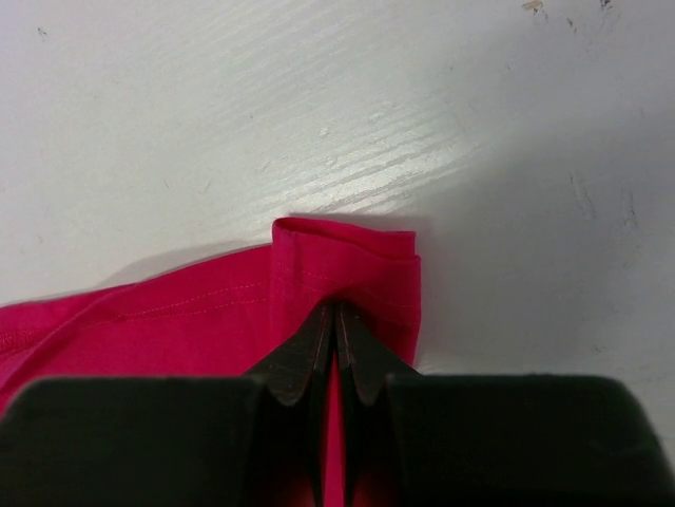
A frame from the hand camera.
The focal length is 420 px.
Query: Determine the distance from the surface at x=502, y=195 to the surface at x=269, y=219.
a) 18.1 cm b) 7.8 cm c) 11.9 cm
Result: b)
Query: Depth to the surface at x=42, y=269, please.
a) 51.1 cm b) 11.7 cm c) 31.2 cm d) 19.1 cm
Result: d)
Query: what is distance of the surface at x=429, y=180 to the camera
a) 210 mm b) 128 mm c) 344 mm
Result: b)
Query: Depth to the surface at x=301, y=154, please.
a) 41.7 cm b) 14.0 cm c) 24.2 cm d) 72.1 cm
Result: b)
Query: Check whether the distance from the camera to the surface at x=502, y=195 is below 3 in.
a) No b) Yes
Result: a)
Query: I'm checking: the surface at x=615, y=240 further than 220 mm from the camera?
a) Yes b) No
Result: b)
